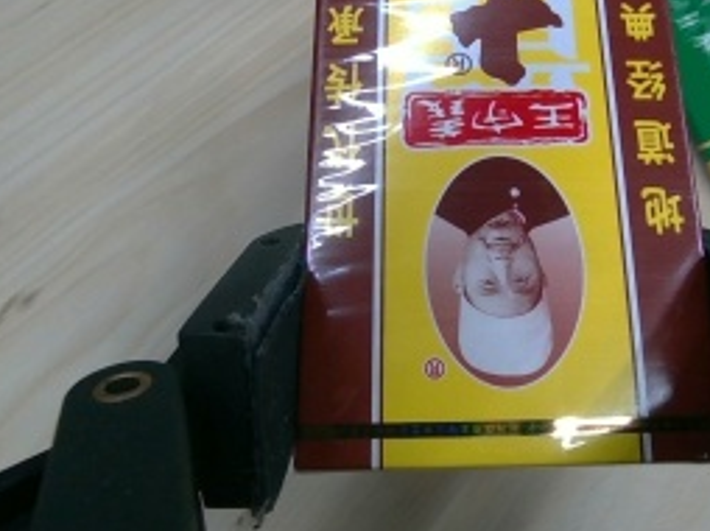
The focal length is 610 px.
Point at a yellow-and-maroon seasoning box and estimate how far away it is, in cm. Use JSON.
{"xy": [507, 347], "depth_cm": 8.4}
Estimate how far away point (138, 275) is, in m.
0.16
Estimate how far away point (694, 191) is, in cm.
9.0
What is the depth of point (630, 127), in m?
0.09
